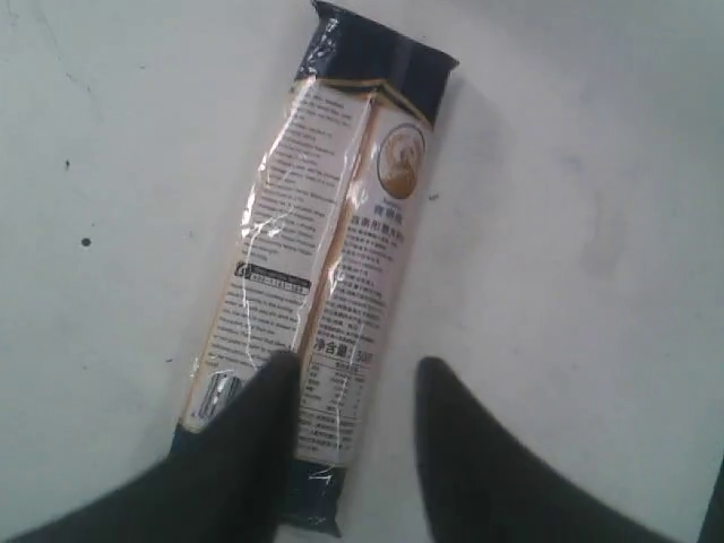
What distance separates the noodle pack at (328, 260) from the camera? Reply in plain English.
29.6 cm from the camera.
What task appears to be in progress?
Picking up a long, narrow package
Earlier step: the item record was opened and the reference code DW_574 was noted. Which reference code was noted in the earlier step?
DW_574
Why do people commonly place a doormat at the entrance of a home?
A doormat allows people to wipe dirt and moisture from their shoes before entering.
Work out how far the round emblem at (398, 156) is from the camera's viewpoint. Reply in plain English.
The camera is 31.8 cm from the round emblem at (398, 156).
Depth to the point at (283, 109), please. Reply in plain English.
31.4 cm from the camera.
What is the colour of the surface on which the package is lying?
White or light grey
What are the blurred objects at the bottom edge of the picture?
They are the two dark fingers of the gripper.
